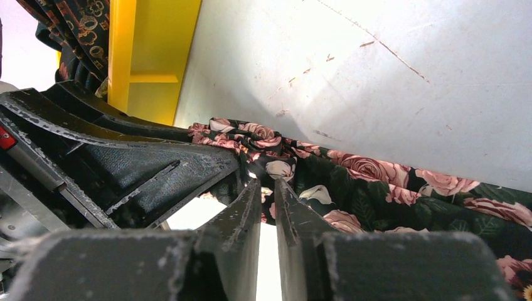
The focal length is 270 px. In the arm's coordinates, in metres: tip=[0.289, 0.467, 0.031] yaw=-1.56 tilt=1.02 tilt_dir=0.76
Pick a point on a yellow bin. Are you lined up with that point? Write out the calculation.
Yellow bin: pixel (152, 23)
Spot straight below the gripper: (267, 183)
Offset right in the picture ≈ -0.091 m
Offset up in the picture ≈ 0.096 m
Picture right, in the arm's axes = (cos(yaw), sin(yaw)) = (cos(-1.56), sin(-1.56)) = (0.011, -1.000)
Picture up, in the arm's axes = (-sin(yaw), cos(yaw)) = (1.000, 0.011)
Move = offset right × picture right + offset up × picture up = -0.091 × (0.011, -1.000) + 0.096 × (1.000, 0.011) = (0.095, 0.092) m
Target = tip + move = (0.289, 0.467) + (0.095, 0.092) = (0.384, 0.559) m
Length of the move = √(0.095² + 0.092²) = 0.132 m
Lined up (within 0.02 m)? 0.132 ≥ 0.02, so no
